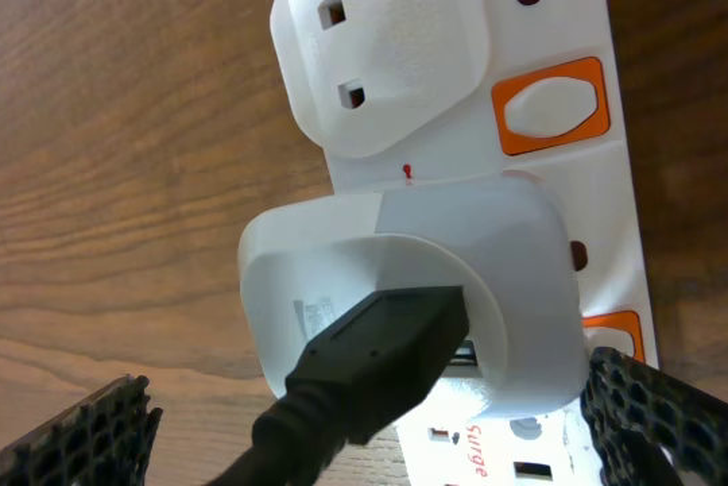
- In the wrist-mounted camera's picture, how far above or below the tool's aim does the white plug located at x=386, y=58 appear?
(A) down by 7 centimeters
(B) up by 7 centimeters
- (B)
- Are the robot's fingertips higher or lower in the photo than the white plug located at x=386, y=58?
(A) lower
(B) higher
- (A)
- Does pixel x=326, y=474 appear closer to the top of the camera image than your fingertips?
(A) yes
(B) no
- (B)
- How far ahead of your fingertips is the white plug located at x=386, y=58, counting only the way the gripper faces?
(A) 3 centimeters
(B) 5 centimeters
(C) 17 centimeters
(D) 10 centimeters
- (A)
